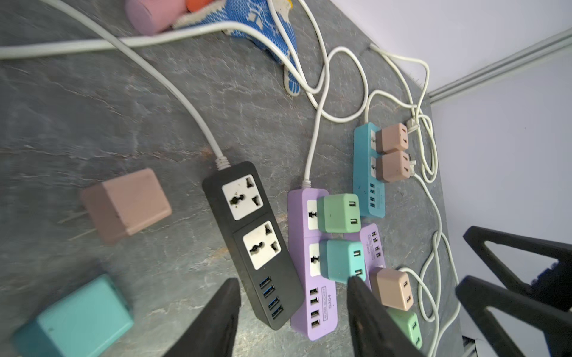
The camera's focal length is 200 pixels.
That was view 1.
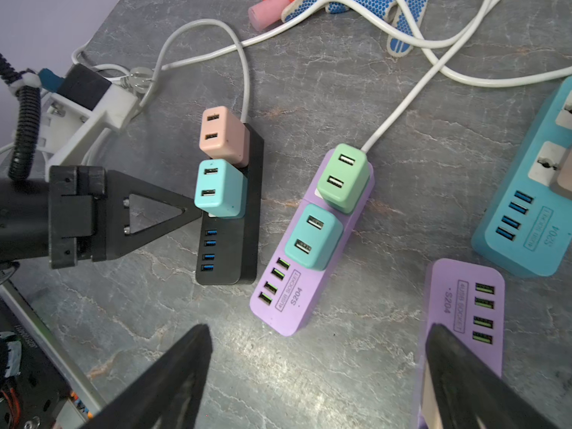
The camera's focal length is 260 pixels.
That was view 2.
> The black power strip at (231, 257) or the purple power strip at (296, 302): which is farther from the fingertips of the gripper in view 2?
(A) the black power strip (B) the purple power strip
A
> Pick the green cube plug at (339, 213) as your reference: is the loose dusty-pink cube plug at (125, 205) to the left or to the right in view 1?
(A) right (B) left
B
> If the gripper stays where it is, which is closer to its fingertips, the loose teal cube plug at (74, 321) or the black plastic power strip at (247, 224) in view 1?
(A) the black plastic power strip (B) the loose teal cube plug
A
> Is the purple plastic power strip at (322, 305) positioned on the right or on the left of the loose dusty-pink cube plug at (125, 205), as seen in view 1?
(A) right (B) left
A
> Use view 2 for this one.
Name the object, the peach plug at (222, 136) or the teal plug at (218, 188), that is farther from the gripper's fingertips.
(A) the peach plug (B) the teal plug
A
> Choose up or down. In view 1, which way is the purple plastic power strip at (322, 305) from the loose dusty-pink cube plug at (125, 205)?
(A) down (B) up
A
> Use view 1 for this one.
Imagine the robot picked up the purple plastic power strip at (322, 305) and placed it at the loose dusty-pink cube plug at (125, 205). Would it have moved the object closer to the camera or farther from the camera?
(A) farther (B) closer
B
